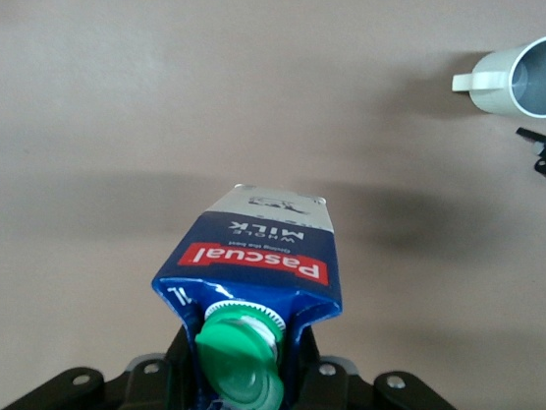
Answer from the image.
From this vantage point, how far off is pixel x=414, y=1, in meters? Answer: Estimated at 0.466 meters.
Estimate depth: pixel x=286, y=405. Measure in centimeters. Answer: Somewhere near 12.9 centimeters.
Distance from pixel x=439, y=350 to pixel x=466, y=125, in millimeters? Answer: About 344 millimeters apart.
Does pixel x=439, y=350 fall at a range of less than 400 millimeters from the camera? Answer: No.
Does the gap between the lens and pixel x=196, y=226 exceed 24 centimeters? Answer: No.
